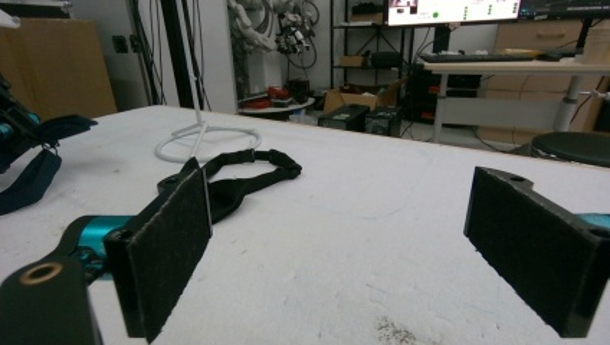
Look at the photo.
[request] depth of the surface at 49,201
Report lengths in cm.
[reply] 28.7 cm
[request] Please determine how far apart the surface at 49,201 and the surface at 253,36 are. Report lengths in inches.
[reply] 110.4 in
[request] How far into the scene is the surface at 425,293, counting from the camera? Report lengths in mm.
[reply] 174 mm
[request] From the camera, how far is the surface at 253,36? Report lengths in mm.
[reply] 2793 mm
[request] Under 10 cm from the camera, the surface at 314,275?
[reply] No
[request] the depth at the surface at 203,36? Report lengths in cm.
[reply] 226.0 cm
